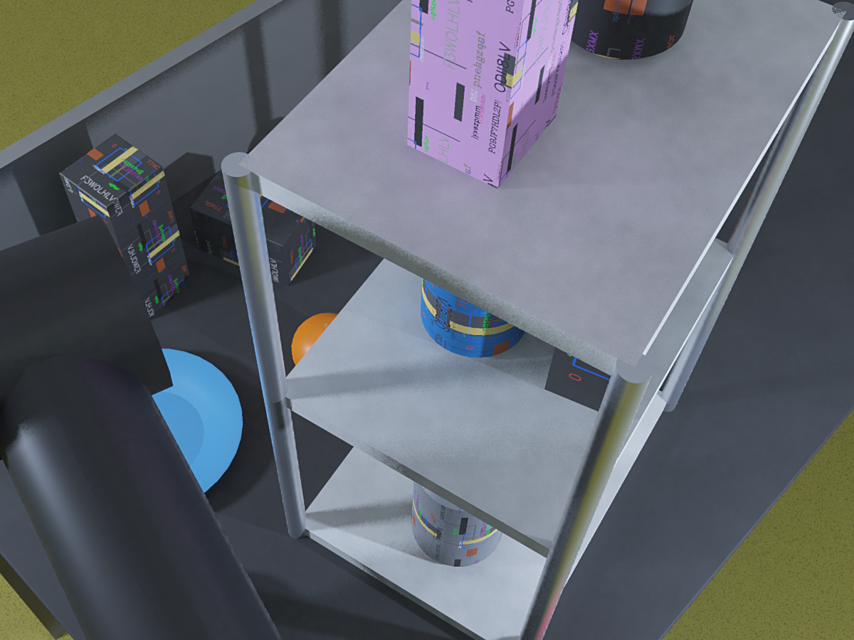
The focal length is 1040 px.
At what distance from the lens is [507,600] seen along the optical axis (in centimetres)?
97.3

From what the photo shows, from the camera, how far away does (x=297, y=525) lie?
99.0 centimetres

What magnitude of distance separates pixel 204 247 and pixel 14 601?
90.3 centimetres

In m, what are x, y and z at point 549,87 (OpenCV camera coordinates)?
(0.068, -0.130, 0.581)

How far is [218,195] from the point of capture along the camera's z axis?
116.7 centimetres

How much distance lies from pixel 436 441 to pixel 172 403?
41.8 centimetres

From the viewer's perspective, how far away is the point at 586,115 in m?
0.624

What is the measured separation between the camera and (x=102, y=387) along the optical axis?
51.8cm

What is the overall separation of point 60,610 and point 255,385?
0.968 feet

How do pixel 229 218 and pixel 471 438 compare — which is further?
pixel 229 218

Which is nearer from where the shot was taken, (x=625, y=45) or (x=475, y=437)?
(x=625, y=45)

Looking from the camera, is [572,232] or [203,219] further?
[203,219]

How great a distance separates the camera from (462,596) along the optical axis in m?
0.974

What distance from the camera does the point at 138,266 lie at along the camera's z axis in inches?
42.83

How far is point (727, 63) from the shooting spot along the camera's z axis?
0.655 meters

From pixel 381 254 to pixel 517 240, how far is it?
7.6 cm

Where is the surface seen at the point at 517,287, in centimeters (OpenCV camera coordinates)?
(4.8, -1.7, 54.9)
